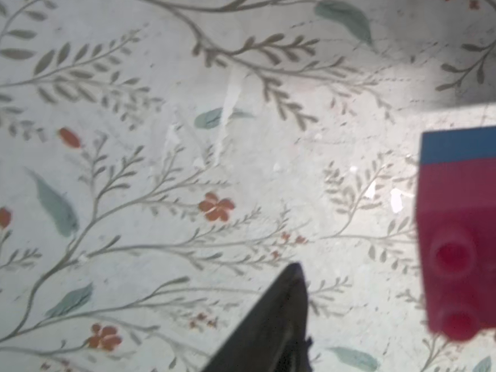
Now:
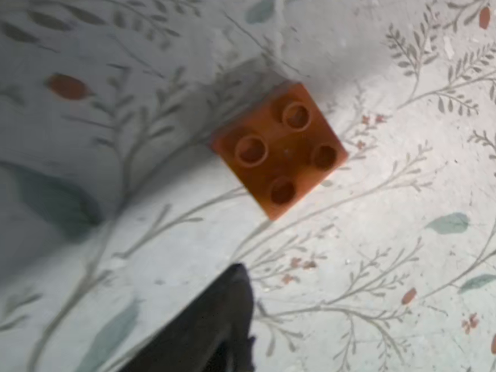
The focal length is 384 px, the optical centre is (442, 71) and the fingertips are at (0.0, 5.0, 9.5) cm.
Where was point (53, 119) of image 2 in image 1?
[60, 156]
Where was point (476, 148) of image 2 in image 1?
[406, 307]
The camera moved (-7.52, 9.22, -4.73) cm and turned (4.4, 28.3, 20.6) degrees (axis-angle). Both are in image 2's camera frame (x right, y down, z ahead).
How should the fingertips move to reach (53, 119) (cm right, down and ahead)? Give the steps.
In image 1: (60, 156)
Lens distortion: small
Corrected for the turn = (60, 156) rotated by (-4.4, -28.3, -20.6) degrees = (-675, 713)
Parallax in x = -675 - 53 = -728 px
Pixels from centre = -675 - 442 = -1117 px
Depth = (focal length · move right - pixels from centre · move ahead) / parallax = (384 · (-7.52) - (-1117) · (-4.73)) / (-728) = (-2887.68 - 5283.41) / (-728) = -8171.09 / (-728) = 11.2 cm
Right of the camera = (x - centre x) · depth / focal length = (53 - 442) · 11.2 / 384 = -11.3 cm
Down from the camera = (y - centre y) · depth / focal length = (119 - 71) · 11.2 / 384 = 1.4 cm
From the fingertips = (right, down, depth) - fingertips = (-11.3, 1.4, 11.2) - (0.0, 5.0, 9.5) = (-11.3, -3.6, 1.7) cm
Between the fingers? no
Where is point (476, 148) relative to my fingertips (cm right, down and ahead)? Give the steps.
In image 1: (406, 307)
Lens distortion: small
Corrected for the turn = (406, 307) rotated by (-4.4, -28.3, -20.6) degrees = (302, 418)
Parallax in y = 418 - 148 = 270 px
Pixels from centre = 418 - 71 = 347 px
Depth = (focal length · move down - pixels from centre · move ahead) / parallax = (384 · 9.22 - 347 · (-4.73)) / 270 = (3540.48 - (-1641.31)) / 270 = 5181.79 / 270 = 19.2 cm
Right of the camera ≈ 1.7 cm
Down from the camera ≈ 3.6 cm
From the fingertips = (right, down, depth) - fingertips = (1.7, 3.6, 19.2) - (0.0, 5.0, 9.5) = (1.7, -1.4, 9.7) cm
Between the fingers? no
